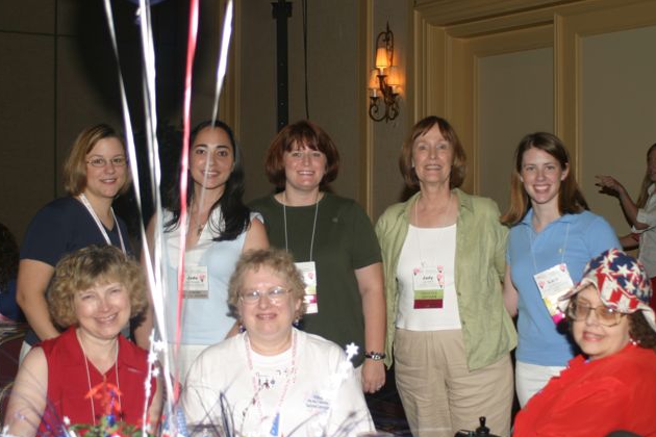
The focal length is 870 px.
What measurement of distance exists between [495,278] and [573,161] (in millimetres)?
2555

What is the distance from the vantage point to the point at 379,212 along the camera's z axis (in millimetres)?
6774

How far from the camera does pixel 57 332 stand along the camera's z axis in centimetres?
275

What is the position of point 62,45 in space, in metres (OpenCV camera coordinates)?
(-2.47, -1.61, 8.02)

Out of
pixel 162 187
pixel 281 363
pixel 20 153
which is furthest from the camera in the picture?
pixel 20 153

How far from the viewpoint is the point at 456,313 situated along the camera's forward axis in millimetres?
3065

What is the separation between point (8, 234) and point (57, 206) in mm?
1933

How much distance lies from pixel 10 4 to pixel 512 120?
465 centimetres

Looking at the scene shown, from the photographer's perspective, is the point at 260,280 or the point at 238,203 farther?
the point at 238,203

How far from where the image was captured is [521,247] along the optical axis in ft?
9.87

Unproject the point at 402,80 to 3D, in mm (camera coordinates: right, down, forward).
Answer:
(555, -1029, 6452)

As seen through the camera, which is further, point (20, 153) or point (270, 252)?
point (20, 153)

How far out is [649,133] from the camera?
509cm

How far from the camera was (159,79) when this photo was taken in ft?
27.9

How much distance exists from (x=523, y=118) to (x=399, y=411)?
2.17 meters

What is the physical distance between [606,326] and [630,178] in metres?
3.40

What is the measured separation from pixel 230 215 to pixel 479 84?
3650mm

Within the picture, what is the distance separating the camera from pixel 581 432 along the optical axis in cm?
194

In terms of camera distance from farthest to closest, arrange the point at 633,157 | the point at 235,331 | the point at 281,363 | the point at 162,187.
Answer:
the point at 633,157
the point at 162,187
the point at 235,331
the point at 281,363

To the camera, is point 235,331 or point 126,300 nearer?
point 126,300

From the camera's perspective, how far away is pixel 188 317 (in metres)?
2.92

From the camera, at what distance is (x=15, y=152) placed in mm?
7745

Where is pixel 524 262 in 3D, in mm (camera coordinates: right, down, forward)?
(669, 151, 2958)
